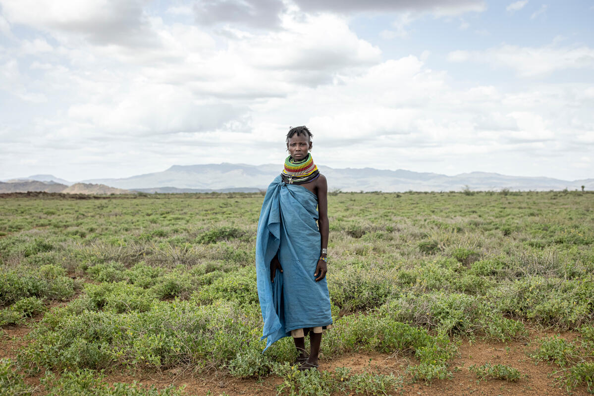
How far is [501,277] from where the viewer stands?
6.67 m

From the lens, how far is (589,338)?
170 inches

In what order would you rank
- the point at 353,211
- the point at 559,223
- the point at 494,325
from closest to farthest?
1. the point at 494,325
2. the point at 559,223
3. the point at 353,211

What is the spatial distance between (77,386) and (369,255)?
628cm

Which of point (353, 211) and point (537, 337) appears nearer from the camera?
point (537, 337)

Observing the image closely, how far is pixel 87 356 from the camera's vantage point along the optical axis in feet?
12.6

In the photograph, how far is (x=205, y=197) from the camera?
4731cm

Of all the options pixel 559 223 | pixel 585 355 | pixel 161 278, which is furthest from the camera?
pixel 559 223

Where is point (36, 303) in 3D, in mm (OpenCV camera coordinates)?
(-4021, 1624, 5465)

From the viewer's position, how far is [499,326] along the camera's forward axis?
4.60 metres

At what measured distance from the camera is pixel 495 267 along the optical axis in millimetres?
6965

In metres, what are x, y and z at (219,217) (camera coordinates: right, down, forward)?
(-4.09, 1.00, 18.62)

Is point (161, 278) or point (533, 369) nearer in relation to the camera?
point (533, 369)

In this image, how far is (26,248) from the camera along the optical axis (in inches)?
374

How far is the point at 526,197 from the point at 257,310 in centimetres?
3561

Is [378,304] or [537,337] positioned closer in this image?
[537,337]

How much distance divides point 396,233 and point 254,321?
25.8 feet

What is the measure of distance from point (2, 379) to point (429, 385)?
3.97 metres

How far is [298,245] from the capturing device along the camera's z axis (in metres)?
3.48

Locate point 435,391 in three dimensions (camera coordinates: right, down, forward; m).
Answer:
(1.34, 1.87, 3.43)

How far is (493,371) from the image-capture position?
11.7ft

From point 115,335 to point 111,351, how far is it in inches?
7.8

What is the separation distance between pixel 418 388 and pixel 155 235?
10.8 meters
